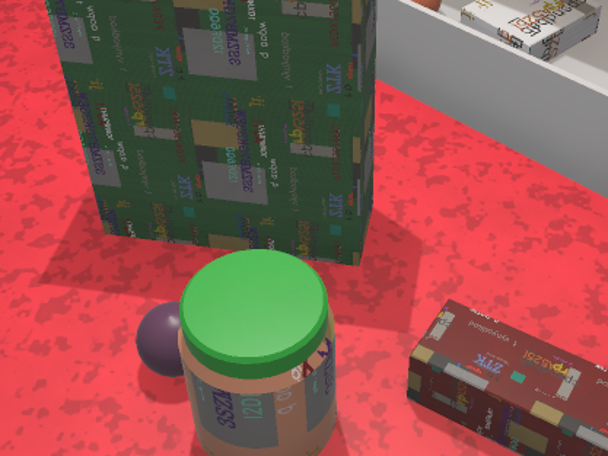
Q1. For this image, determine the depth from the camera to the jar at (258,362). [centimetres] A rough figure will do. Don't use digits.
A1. Forty centimetres.

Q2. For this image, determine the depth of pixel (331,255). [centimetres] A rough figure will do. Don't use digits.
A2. Fifty-six centimetres.

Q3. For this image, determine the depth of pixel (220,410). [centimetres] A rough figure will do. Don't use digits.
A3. Forty-three centimetres.

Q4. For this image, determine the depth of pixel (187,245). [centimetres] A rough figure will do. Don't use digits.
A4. Fifty-eight centimetres.

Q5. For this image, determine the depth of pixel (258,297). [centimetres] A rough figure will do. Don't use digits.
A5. Forty-three centimetres.

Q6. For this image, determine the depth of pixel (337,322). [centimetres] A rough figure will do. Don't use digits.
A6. Fifty-four centimetres.

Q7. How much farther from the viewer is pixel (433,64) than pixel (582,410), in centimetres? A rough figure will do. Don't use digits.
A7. Twenty centimetres.

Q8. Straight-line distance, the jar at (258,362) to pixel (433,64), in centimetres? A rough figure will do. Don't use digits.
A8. Thirty-one centimetres.

